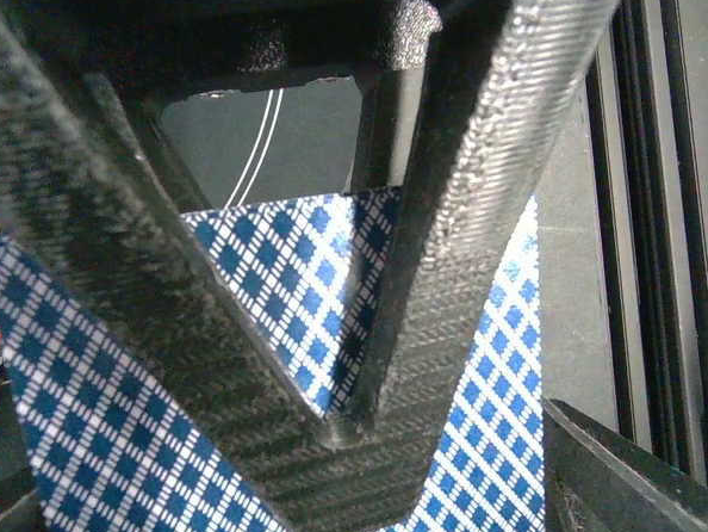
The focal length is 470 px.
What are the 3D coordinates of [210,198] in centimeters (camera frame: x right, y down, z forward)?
(-7.4, -3.4, 23.8)

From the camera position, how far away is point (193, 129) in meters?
0.241

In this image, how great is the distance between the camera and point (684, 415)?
0.788ft

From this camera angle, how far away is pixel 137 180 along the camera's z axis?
0.037 metres

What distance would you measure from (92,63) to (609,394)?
26.5cm

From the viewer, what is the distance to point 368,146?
8.0 cm

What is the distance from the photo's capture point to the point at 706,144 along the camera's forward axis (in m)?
0.249

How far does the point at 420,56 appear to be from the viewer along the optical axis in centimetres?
7.7

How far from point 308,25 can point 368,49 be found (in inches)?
0.41

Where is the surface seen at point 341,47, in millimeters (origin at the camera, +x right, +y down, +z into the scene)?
(-2, -35, 74)

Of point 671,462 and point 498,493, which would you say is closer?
point 498,493

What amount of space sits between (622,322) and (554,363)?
44 millimetres

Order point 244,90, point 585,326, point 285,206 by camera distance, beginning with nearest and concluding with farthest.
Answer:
1. point 285,206
2. point 244,90
3. point 585,326

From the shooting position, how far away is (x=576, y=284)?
0.798 feet

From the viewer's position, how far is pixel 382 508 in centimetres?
5.4

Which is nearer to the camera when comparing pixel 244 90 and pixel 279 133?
pixel 244 90

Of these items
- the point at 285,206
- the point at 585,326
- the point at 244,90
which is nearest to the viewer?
the point at 285,206

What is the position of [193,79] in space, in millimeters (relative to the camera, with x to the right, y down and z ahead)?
(-25, -29, 71)

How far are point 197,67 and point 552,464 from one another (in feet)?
0.288

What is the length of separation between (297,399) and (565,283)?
226 mm

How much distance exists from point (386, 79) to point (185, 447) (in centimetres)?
6.3

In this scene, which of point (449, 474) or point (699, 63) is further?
point (699, 63)

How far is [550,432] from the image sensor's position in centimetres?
8.2
